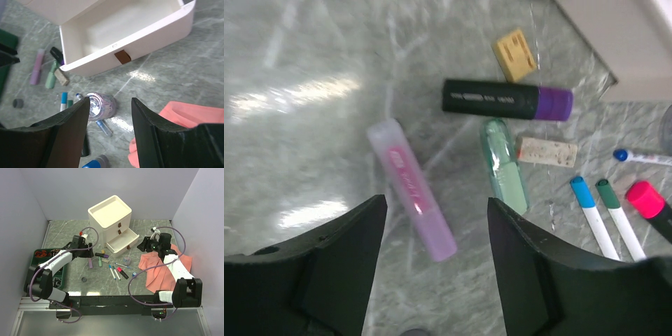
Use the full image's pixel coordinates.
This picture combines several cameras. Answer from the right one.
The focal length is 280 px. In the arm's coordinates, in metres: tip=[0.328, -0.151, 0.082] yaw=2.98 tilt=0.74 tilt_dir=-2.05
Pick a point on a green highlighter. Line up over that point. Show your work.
Green highlighter: at (506, 168)
Where the gripper would land: (418, 179)
Offset right in the image ≈ 0.071 m
Offset up in the image ≈ 0.005 m
Image right, in the arm's axes = (cos(yaw), sin(yaw)) = (cos(2.98), sin(2.98)) = (-0.987, 0.161)
Image up, in the arm's axes = (-sin(yaw), cos(yaw)) = (-0.161, -0.987)
Move = offset right × image right + offset up × image up = 0.071 × (-0.987, 0.161) + 0.005 × (-0.161, -0.987) = (-0.071, 0.006) m
Target = tip + move = (0.328, -0.151) + (-0.071, 0.006) = (0.257, -0.145) m
Length of the move = √((-0.071)² + 0.006²) = 0.071 m
Lined up already (within 0.02 m)? 0.071 ≥ 0.02, so no
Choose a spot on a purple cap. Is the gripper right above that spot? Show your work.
Purple cap: at (554, 104)
Where the gripper would land: (418, 179)
Offset right in the image ≈ 0.107 m
Offset up in the image ≈ 0.056 m
Image right, in the arm's axes = (cos(yaw), sin(yaw)) = (cos(2.98), sin(2.98)) = (-0.987, 0.161)
Image up, in the arm's axes = (-sin(yaw), cos(yaw)) = (-0.161, -0.987)
Move = offset right × image right + offset up × image up = 0.107 × (-0.987, 0.161) + 0.056 × (-0.161, -0.987) = (-0.115, -0.038) m
Target = tip + move = (0.328, -0.151) + (-0.115, -0.038) = (0.213, -0.189) m
Length of the move = √((-0.115)² + (-0.038)²) = 0.121 m
Lined up (within 0.02 m)? 0.121 ≥ 0.02, so no
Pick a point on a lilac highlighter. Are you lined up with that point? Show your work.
Lilac highlighter: at (395, 157)
Where the gripper would land: (418, 179)
Offset right in the image ≈ -0.017 m
Offset up in the image ≈ 0.017 m
Image right, in the arm's axes = (cos(yaw), sin(yaw)) = (cos(2.98), sin(2.98)) = (-0.987, 0.161)
Image up, in the arm's axes = (-sin(yaw), cos(yaw)) = (-0.161, -0.987)
Move = offset right × image right + offset up × image up = -0.017 × (-0.987, 0.161) + 0.017 × (-0.161, -0.987) = (0.014, -0.020) m
Target = tip + move = (0.328, -0.151) + (0.014, -0.020) = (0.342, -0.171) m
Length of the move = √(0.014² + (-0.020)²) = 0.024 m
Lined up (within 0.02 m)? 0.024 ≥ 0.02, so no
